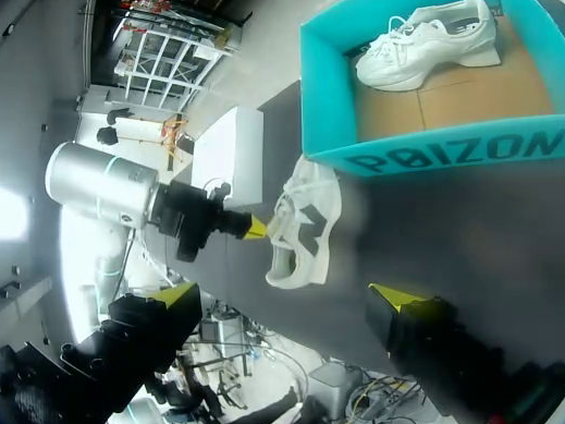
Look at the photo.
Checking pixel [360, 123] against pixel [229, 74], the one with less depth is pixel [360, 123].
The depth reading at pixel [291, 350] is 5.4 ft.
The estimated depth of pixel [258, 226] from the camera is 1.3 ft.
